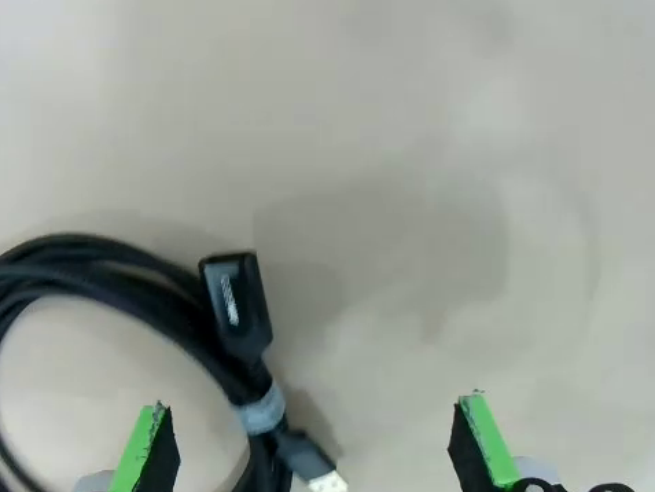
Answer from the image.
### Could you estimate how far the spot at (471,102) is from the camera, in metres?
about 0.170 metres

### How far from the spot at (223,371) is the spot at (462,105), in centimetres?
about 12.3 centimetres

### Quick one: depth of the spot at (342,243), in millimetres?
about 170 millimetres

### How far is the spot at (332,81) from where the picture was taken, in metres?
about 0.161 metres

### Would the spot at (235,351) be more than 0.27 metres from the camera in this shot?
no

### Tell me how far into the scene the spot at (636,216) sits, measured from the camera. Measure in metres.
about 0.189 metres

